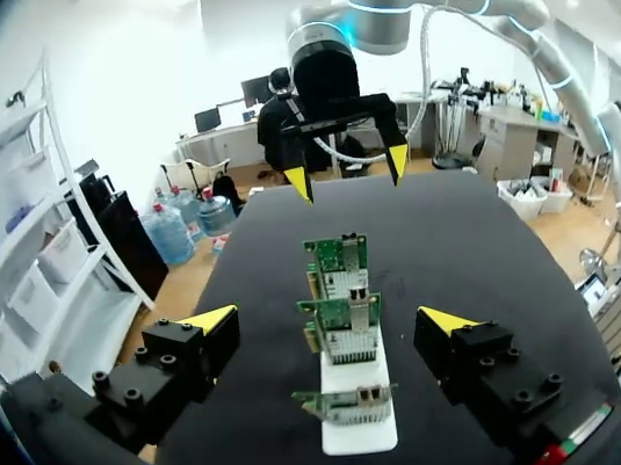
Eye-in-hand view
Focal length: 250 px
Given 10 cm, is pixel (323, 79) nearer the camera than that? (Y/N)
N
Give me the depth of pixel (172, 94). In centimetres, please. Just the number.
218.2
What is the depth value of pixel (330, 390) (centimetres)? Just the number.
24.7
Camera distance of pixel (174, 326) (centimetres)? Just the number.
7.6
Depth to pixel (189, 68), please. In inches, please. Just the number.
93.8
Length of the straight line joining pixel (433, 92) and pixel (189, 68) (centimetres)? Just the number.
300.4
